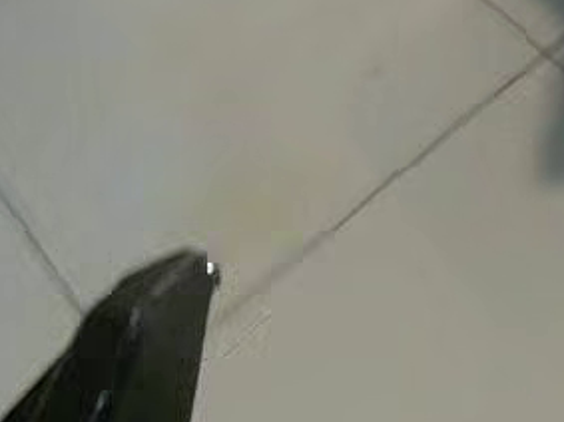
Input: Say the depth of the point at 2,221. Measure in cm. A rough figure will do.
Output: 97 cm.
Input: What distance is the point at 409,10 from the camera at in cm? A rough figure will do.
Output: 95 cm.
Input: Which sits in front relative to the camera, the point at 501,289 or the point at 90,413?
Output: The point at 90,413.
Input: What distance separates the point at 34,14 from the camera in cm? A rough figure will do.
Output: 106 cm.
